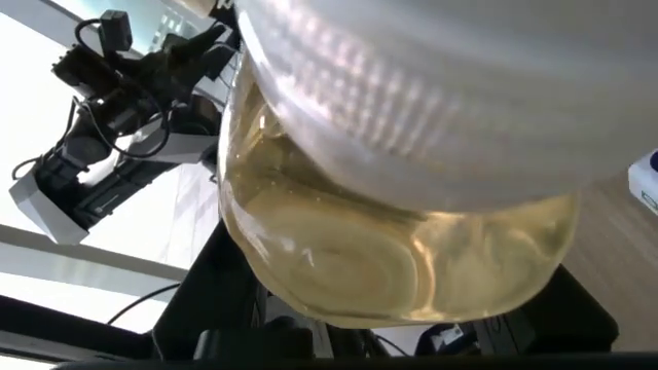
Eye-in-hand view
Quick one: depth of the surface at <585, 266> (centimeters)?
32.3

Estimate depth: the surface at <622, 273>. Give it in centimeters.
30.2

camera to the surface at <597, 190> distance pls
Give it in centimeters.
34.2

Distance of the surface at <607, 215> from the lens (centimeters)?
32.8

